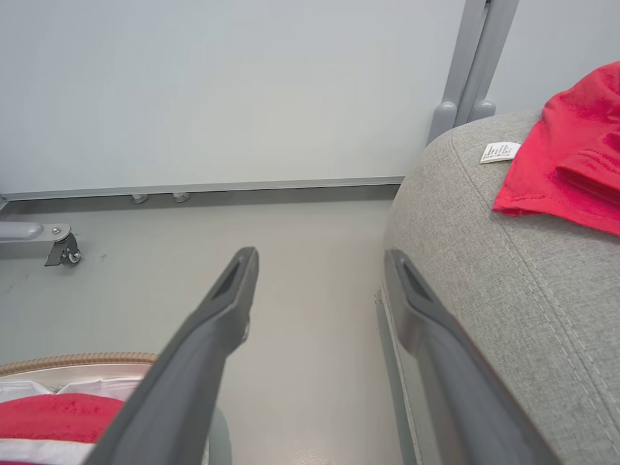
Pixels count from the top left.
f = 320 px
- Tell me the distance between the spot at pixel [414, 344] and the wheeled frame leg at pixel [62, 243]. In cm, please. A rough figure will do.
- Just about 72 centimeters.
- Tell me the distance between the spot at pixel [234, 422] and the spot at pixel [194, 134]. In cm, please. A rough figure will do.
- Just about 48 centimeters.
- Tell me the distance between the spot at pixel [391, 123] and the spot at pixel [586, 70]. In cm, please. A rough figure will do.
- Just about 33 centimeters.
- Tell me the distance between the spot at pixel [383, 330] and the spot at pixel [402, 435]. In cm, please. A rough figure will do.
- Just about 15 centimeters.
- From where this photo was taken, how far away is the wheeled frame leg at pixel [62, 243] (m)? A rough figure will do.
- The wheeled frame leg at pixel [62, 243] sits about 0.60 meters away.
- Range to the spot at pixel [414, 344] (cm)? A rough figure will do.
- Somewhere near 8 centimeters.
